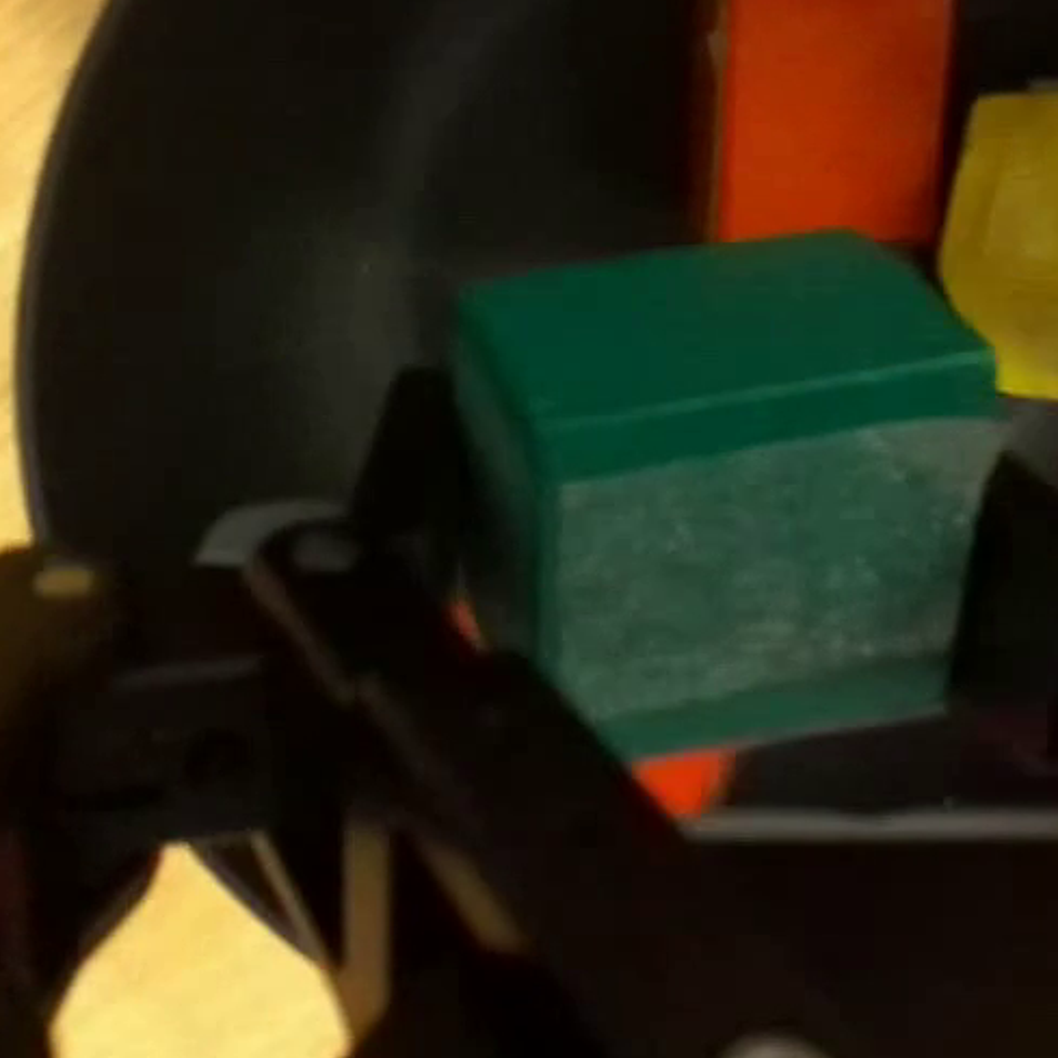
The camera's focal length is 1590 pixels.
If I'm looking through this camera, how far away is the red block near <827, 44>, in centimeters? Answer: 18.5 centimeters
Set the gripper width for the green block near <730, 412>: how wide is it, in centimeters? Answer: 4.4 centimeters
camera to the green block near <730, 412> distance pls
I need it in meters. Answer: 0.138 meters
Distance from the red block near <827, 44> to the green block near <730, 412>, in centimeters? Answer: 6.5 centimeters
